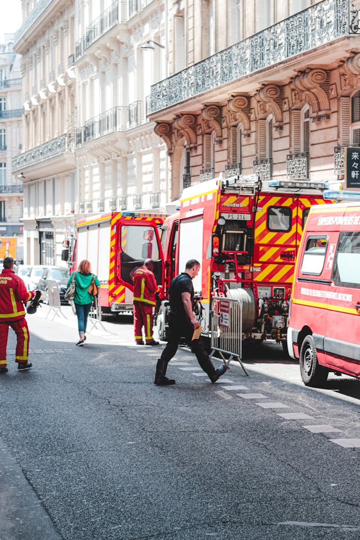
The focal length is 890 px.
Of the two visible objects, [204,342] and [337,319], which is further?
[204,342]

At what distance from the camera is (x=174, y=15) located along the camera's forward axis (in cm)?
3147

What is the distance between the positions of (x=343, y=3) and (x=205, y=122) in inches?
400

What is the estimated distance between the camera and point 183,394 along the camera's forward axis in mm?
10445

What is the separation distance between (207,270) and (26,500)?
878cm

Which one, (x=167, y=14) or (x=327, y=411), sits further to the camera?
(x=167, y=14)

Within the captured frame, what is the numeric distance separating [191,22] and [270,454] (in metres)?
24.7

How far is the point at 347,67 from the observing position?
19625 mm

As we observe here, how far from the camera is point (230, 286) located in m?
14.4

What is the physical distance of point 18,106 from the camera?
77.6 m

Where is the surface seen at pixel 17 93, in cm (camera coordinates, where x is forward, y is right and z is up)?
(7794, -1424, 1544)

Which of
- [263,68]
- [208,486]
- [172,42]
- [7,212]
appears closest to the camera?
[208,486]

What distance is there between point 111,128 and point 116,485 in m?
34.1

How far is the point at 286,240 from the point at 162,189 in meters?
19.4

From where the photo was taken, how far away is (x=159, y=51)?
34.2m

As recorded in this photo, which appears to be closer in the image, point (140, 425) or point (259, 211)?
point (140, 425)

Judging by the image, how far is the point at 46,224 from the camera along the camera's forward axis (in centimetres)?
5366

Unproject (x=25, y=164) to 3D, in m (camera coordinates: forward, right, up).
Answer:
(57.62, -10.03, 6.84)

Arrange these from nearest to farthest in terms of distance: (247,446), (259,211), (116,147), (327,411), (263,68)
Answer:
1. (247,446)
2. (327,411)
3. (259,211)
4. (263,68)
5. (116,147)

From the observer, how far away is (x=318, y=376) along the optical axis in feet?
35.8

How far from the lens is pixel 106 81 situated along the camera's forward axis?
41.2 meters

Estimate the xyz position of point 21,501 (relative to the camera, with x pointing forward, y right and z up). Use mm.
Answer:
(5945, -1057, -1547)

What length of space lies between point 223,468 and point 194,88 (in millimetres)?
22315
